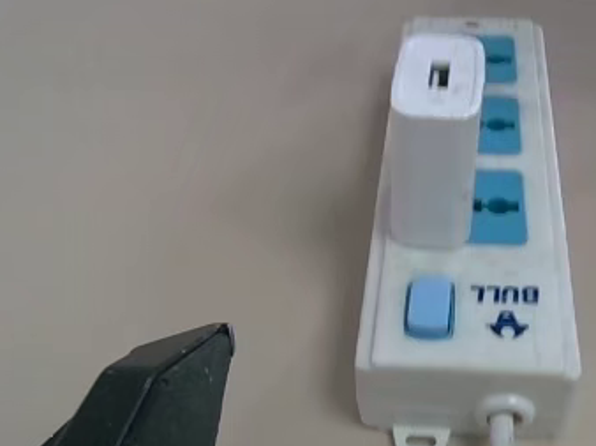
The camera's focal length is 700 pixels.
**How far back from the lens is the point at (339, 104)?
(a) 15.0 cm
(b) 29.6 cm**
(b) 29.6 cm

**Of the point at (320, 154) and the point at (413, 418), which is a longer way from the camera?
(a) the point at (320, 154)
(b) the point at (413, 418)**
(a) the point at (320, 154)

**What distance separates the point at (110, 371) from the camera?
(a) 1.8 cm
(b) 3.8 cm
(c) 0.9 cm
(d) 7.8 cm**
(d) 7.8 cm

